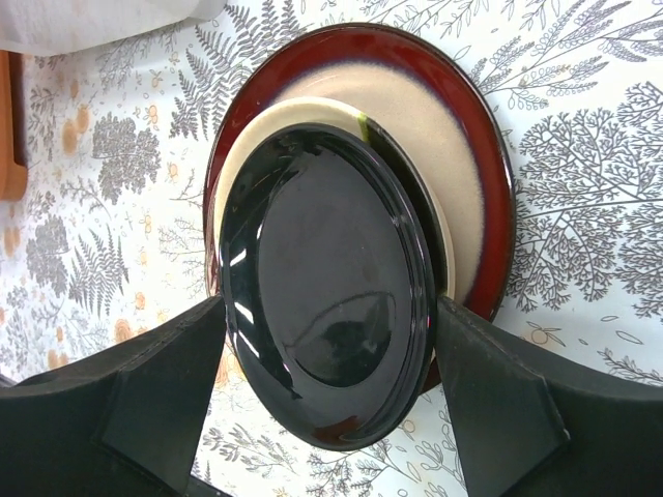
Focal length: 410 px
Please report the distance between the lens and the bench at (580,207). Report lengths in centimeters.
Depth: 16.7 centimeters.
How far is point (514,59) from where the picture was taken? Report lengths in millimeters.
Roughly 178 millimeters.
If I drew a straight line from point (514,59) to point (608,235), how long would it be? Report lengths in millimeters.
I get 86 millimeters.
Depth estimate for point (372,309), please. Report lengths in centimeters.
17.2 centimeters.
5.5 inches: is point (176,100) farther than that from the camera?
Yes
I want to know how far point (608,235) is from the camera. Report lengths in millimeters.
It's roughly 162 millimeters from the lens.
